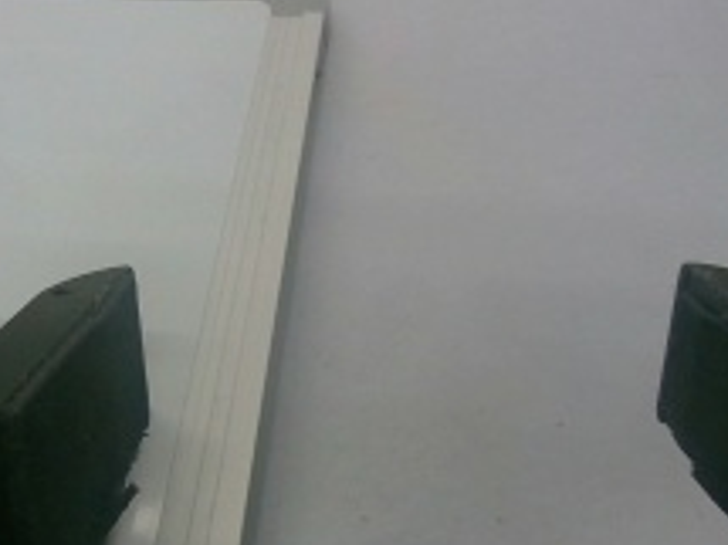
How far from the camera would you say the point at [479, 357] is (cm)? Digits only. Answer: 17.8
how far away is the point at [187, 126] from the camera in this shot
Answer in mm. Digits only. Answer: 210
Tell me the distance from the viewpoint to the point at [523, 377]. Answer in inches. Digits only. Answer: 6.9
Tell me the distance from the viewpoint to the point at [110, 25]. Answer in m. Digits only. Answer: 0.234
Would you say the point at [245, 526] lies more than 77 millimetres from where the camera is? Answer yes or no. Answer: yes
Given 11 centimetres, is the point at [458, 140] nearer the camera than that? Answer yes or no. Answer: no
